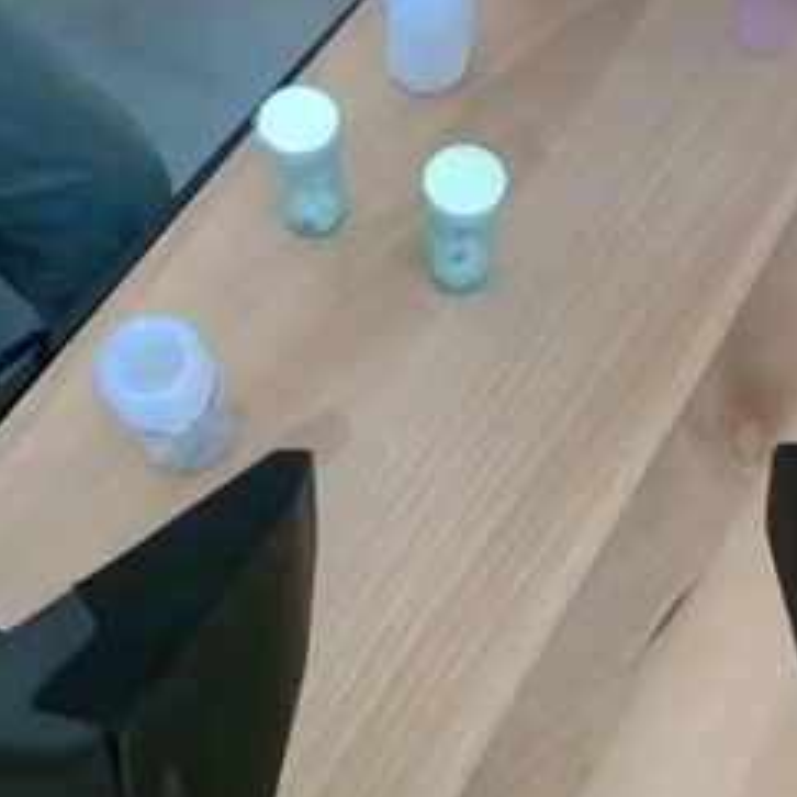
Given the white cap at [156, 377], is the small medicine bottle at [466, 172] left or right of it in the image?
=> right
With the gripper camera view in mind, would the white cap at [156, 377] be wider than 70 mm?
=> nope
Relative to the white cap at [156, 377], is the small medicine bottle up or down in the image?
=> up
